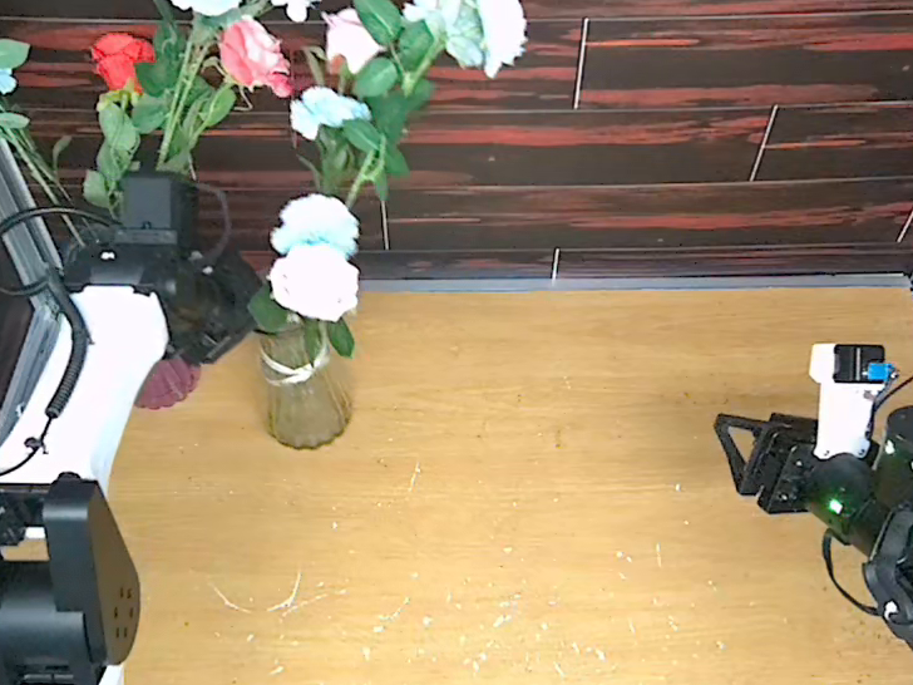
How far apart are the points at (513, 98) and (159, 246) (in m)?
0.464
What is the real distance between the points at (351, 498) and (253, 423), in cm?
15.5
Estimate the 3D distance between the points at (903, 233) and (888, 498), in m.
0.683
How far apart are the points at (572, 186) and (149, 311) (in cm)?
59.7
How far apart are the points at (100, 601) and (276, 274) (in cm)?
26.1
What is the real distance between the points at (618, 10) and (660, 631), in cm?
63.1
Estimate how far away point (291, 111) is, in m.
0.841
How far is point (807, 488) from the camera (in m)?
0.729
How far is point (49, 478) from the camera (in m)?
0.526
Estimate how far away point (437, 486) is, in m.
1.038
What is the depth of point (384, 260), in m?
1.219
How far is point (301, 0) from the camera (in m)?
0.837
